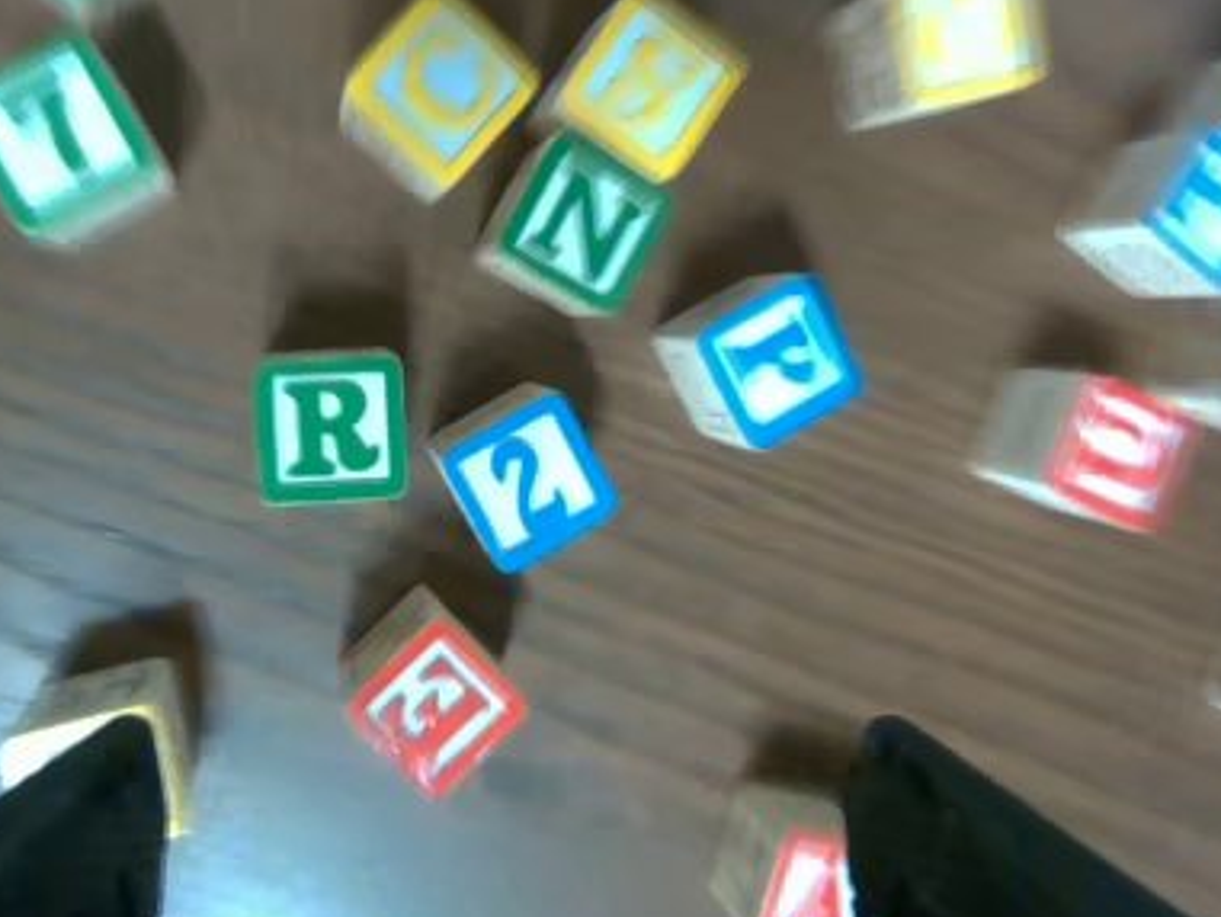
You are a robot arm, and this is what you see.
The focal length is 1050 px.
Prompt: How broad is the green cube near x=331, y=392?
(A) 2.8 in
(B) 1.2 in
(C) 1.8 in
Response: (B) 1.2 in

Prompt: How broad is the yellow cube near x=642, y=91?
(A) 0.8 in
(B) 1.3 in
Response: (B) 1.3 in

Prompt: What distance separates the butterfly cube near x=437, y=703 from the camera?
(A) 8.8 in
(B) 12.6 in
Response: (A) 8.8 in

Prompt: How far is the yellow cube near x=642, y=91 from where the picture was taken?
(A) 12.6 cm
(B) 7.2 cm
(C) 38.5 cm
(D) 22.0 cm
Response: (D) 22.0 cm

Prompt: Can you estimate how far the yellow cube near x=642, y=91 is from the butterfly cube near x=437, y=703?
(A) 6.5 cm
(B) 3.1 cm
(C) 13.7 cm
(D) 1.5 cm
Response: (C) 13.7 cm

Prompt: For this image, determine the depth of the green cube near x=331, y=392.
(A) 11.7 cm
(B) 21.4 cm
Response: (B) 21.4 cm

